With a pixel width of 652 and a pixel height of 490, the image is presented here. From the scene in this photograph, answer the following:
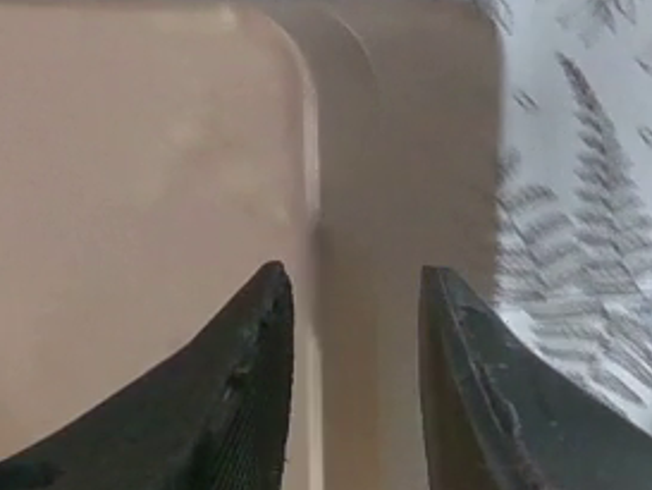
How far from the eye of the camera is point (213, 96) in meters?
0.16

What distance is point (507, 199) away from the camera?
21.0 cm

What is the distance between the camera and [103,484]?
0.241 ft

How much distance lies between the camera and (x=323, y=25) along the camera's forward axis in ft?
0.52

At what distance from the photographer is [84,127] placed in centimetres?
17.7

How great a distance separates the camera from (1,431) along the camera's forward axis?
0.692 feet

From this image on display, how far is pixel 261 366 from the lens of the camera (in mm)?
108

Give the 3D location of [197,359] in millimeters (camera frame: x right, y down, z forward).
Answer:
(-13, 11, 106)

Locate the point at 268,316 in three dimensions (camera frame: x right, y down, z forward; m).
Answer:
(-0.006, 0.008, 0.120)

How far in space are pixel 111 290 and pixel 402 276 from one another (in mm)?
51

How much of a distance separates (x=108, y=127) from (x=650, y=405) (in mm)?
116

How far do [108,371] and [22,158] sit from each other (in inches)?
1.63

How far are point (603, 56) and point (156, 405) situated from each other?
0.425ft

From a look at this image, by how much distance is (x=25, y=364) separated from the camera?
20.2cm

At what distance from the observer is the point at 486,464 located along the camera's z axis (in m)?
0.08

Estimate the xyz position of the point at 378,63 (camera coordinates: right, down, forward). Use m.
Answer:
(0.009, -0.030, 0.167)
